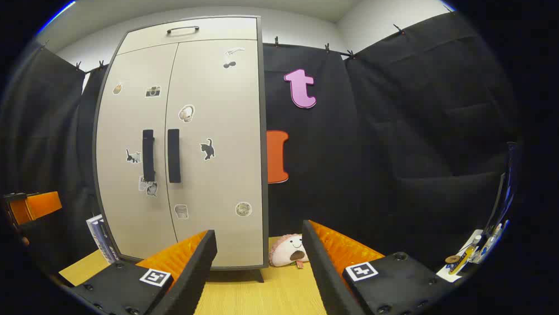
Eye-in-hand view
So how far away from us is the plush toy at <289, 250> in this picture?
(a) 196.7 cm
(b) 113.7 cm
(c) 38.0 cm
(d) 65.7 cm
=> d
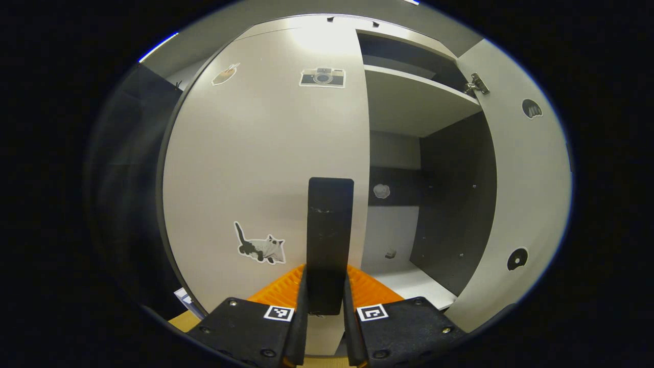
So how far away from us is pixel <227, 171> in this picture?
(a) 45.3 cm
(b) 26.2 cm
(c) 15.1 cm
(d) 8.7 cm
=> c
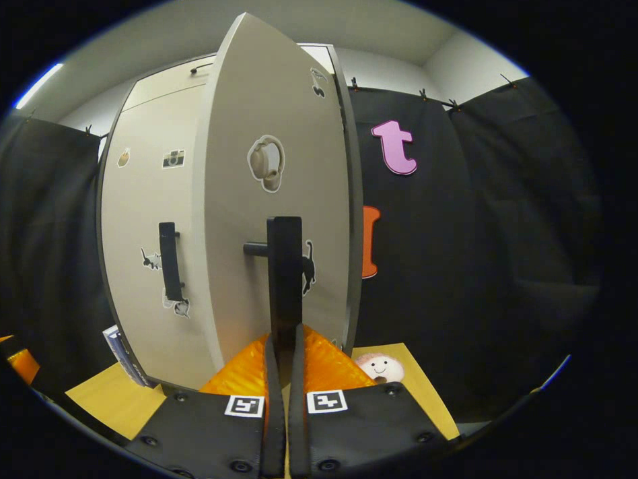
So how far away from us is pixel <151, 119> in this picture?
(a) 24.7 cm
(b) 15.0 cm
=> b
